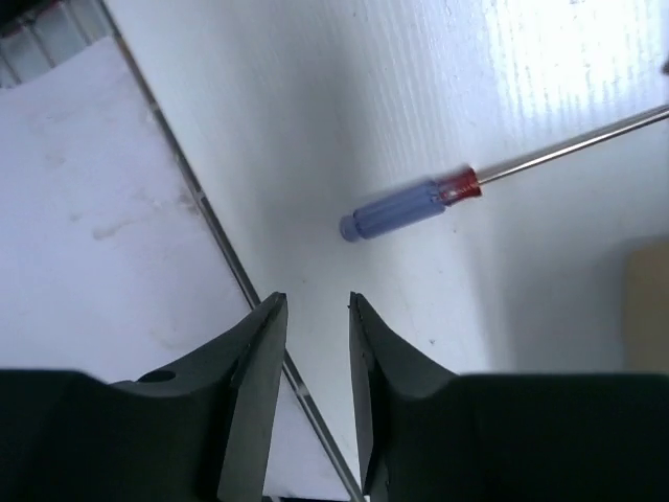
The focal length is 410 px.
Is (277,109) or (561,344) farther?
(561,344)

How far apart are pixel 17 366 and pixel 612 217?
19.28 inches

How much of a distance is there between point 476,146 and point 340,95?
7.0 cm

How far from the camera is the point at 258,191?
234 millimetres

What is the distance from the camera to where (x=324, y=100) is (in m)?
0.201

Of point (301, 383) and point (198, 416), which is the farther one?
point (301, 383)

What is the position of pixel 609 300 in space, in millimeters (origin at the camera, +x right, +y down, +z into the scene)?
(146, 23, 216)

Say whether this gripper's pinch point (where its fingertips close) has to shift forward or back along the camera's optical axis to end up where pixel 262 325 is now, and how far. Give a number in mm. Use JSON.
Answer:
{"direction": "back", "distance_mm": 41}

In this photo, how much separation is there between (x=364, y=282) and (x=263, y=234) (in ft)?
0.219

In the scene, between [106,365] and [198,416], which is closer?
[198,416]

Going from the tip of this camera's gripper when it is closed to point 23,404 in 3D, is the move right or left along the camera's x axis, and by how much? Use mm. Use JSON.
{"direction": "left", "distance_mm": 18}

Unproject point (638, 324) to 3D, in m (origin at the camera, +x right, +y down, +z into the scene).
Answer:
(0.160, 0.036, 0.214)

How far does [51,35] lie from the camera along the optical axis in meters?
0.217

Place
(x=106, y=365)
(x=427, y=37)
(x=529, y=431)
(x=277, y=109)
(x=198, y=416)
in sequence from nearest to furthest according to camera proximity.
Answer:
1. (x=529, y=431)
2. (x=198, y=416)
3. (x=427, y=37)
4. (x=277, y=109)
5. (x=106, y=365)

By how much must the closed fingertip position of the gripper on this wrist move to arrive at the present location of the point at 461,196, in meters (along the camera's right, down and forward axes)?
(0.068, -0.046, 0.050)

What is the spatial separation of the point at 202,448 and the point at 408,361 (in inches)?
1.74

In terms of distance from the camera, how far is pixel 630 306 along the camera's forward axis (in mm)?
210

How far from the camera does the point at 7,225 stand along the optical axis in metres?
0.294

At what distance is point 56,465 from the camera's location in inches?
1.23

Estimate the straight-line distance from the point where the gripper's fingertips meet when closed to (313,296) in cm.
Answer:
11.2

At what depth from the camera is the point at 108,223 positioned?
0.885ft

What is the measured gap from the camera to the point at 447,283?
234mm

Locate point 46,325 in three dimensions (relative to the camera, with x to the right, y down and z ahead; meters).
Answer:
(-0.243, 0.058, 0.342)

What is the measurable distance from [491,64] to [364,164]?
7.3 cm

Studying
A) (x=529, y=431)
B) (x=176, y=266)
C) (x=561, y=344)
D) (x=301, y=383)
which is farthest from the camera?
(x=301, y=383)

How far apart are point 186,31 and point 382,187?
0.124 m

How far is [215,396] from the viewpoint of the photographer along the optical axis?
0.206ft
